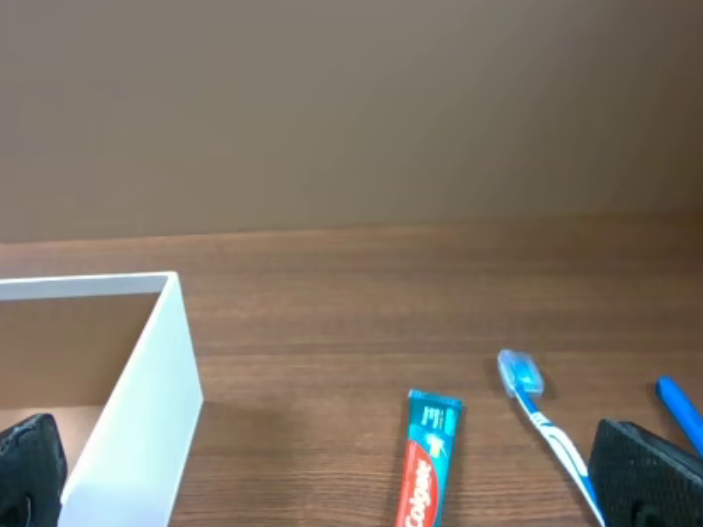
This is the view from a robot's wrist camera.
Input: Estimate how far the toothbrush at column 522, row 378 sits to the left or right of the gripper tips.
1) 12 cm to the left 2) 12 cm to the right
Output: 2) 12 cm to the right
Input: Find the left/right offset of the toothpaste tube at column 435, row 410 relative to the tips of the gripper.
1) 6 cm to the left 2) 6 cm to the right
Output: 2) 6 cm to the right
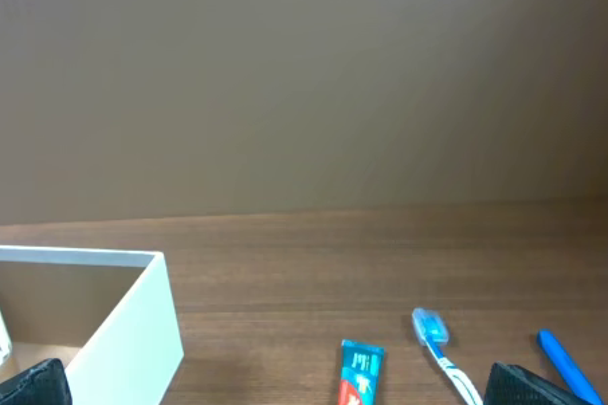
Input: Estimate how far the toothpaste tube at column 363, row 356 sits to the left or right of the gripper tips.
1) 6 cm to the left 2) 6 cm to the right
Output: 2) 6 cm to the right
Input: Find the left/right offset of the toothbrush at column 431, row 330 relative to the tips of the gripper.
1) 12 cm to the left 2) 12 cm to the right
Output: 2) 12 cm to the right
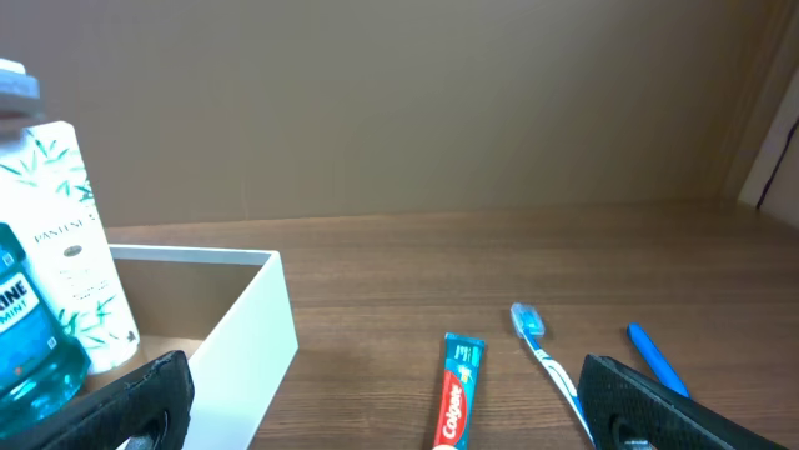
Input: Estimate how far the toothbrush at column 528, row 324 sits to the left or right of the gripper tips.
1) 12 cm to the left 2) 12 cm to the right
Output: 2) 12 cm to the right
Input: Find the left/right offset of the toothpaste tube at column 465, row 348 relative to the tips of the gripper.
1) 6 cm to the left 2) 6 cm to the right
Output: 2) 6 cm to the right
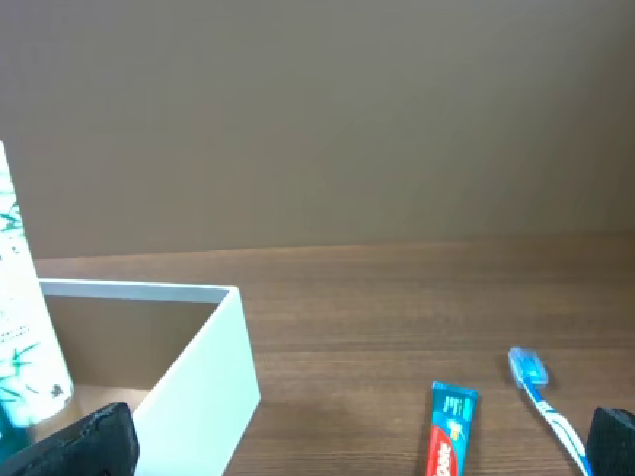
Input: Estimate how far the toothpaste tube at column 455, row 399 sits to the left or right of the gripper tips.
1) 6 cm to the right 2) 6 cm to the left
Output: 1) 6 cm to the right
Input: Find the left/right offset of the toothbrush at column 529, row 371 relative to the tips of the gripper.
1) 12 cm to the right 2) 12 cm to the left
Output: 1) 12 cm to the right
